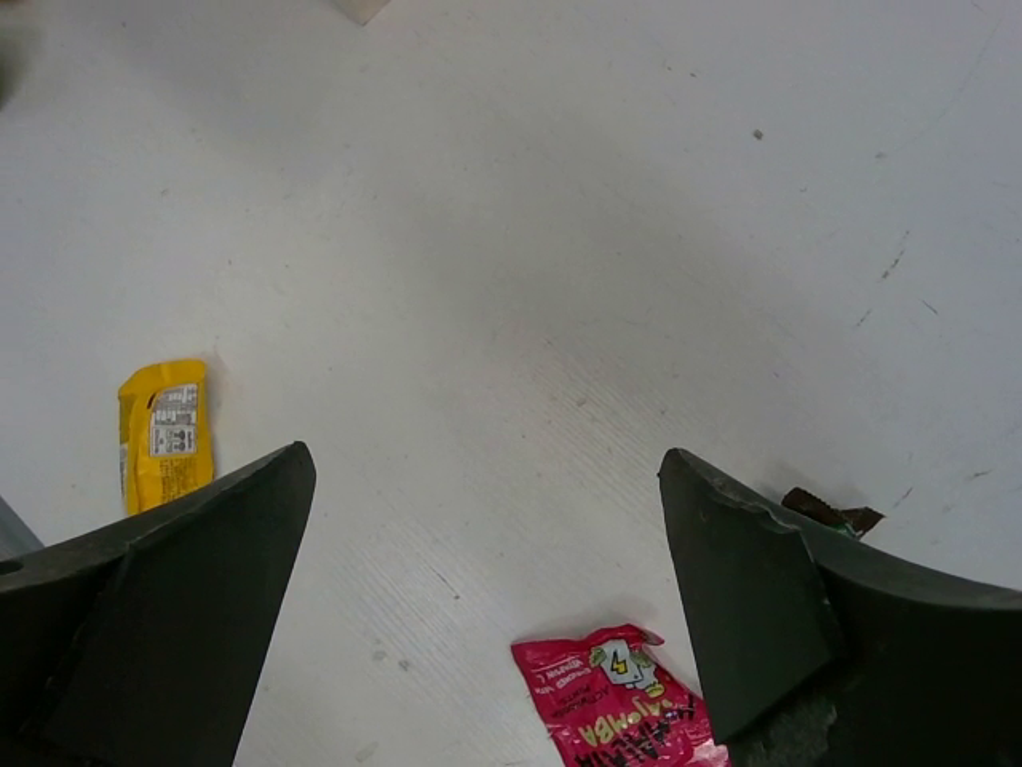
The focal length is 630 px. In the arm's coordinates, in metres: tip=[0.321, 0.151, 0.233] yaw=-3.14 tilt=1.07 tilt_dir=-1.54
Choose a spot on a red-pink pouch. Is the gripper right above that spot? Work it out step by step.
Red-pink pouch: pixel (612, 710)
Where the gripper would land: (519, 488)
Error right in the picture ≈ 0.052 m
Error up in the picture ≈ -0.118 m
Picture right, in the arm's axes = (cos(yaw), sin(yaw)) = (cos(-3.14), sin(-3.14)) = (-1.000, -0.002)
Picture up, in the arm's axes = (-sin(yaw), cos(yaw)) = (0.002, -1.000)
Move = error right × picture right + error up × picture up = 0.052 × (-1.000, -0.002) + (-0.118) × (0.002, -1.000) = (-0.052, 0.118) m
Target = tip + move = (0.321, 0.151) + (-0.052, 0.118) = (0.269, 0.269) m
Distance to move = √((-0.052)² + 0.118²) = 0.129 m
Lined up (within 0.02 m)? 0.129 ≥ 0.02, so no
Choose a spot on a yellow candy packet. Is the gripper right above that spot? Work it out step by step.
Yellow candy packet: pixel (165, 427)
Where the gripper would land: (519, 488)
Error right in the picture ≈ -0.200 m
Error up in the picture ≈ 0.030 m
Picture right, in the arm's axes = (cos(yaw), sin(yaw)) = (cos(-3.14), sin(-3.14)) = (-1.000, -0.002)
Picture up, in the arm's axes = (-sin(yaw), cos(yaw)) = (0.002, -1.000)
Move = error right × picture right + error up × picture up = -0.200 × (-1.000, -0.002) + 0.030 × (0.002, -1.000) = (0.200, -0.030) m
Target = tip + move = (0.321, 0.151) + (0.200, -0.030) = (0.521, 0.121) m
Distance to move = √(0.200² + (-0.030)²) = 0.202 m
Lined up (within 0.02 m)? 0.202 ≥ 0.02, so no
